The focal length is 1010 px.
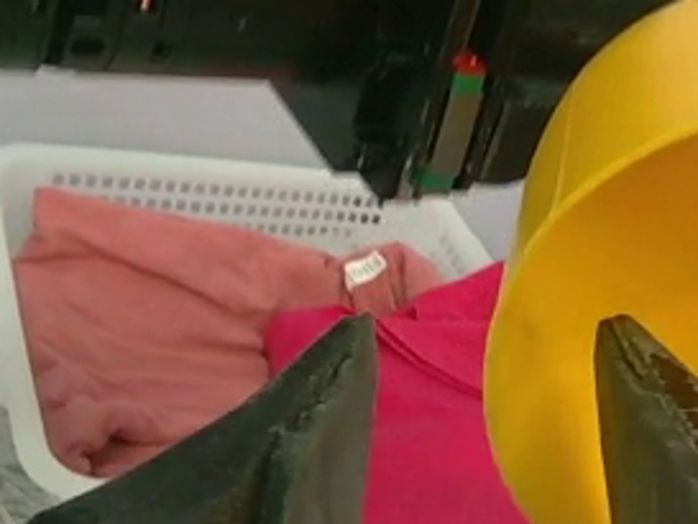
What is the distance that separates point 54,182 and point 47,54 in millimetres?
482

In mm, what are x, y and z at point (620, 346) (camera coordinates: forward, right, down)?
(126, 35, 11)

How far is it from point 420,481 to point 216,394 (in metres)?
0.14

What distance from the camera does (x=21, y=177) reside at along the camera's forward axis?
0.64m

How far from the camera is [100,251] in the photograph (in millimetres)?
650

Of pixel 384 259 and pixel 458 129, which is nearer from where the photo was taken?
pixel 458 129

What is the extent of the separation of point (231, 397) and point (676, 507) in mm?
561

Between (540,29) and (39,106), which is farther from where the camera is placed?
(39,106)

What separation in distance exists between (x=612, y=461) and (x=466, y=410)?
487mm

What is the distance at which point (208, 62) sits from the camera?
197 millimetres

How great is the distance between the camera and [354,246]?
0.79 metres

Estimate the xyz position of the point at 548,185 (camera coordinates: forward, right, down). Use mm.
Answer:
(134, 27, -10)

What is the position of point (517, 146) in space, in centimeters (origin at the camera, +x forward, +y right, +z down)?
(20.4, 3.5, -2.4)

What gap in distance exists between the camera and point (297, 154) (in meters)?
0.87

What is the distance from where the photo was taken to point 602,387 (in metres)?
0.13

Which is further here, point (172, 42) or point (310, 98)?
point (310, 98)

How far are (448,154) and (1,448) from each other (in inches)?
18.86

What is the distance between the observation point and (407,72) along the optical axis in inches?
7.65

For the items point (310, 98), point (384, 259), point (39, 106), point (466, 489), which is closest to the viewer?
point (310, 98)

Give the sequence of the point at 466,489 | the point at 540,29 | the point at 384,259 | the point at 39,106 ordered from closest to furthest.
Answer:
1. the point at 540,29
2. the point at 466,489
3. the point at 39,106
4. the point at 384,259

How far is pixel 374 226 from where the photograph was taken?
786 millimetres

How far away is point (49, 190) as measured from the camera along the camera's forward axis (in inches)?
25.40

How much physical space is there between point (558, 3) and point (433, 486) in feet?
1.36
